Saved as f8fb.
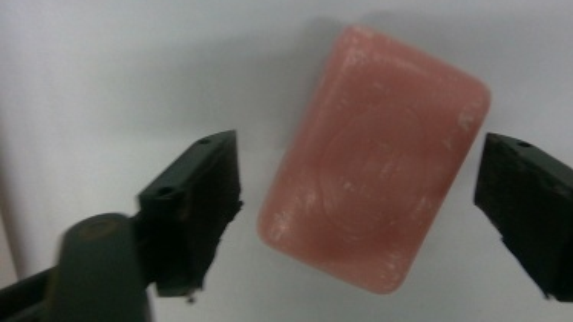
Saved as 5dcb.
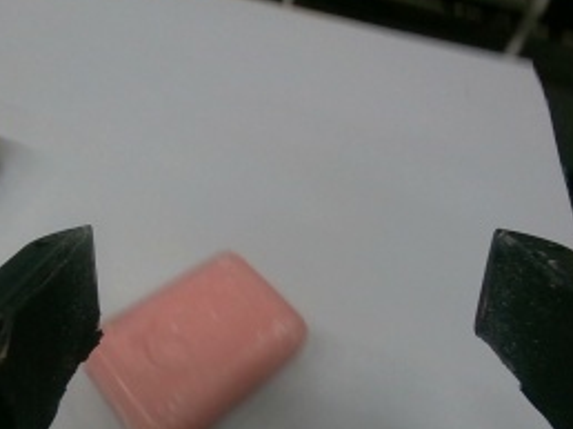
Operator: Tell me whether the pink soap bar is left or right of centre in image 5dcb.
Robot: left
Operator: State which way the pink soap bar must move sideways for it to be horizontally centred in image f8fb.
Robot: left
